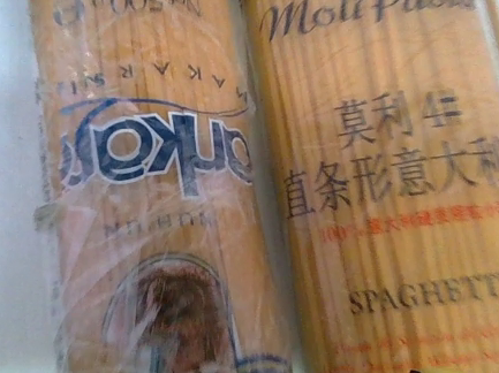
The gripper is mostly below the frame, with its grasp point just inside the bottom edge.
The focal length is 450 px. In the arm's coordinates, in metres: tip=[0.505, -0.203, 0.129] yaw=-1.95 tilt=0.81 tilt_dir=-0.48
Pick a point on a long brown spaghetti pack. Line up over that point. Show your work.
Long brown spaghetti pack: at (425, 266)
Where the gripper would land: (192, 361)
Error right in the image ≈ 0.062 m
Error up in the image ≈ 0.025 m
Image right, in the arm's axes = (cos(yaw), sin(yaw)) = (cos(-1.95), sin(-1.95)) = (-0.370, -0.929)
Image up, in the arm's axes = (-sin(yaw), cos(yaw)) = (0.929, -0.370)
Move = error right · image right + error up · image up = 0.062 · (-0.370, -0.929) + 0.025 · (0.929, -0.370) = (0.000, -0.067) m
Target = tip + move = (0.505, -0.203) + (0.000, -0.067) = (0.505, -0.270) m
Distance to move = √(0.000² + (-0.067)²) = 0.067 m
Lined up already (within 0.02 m)? 0.067 ≥ 0.02, so no
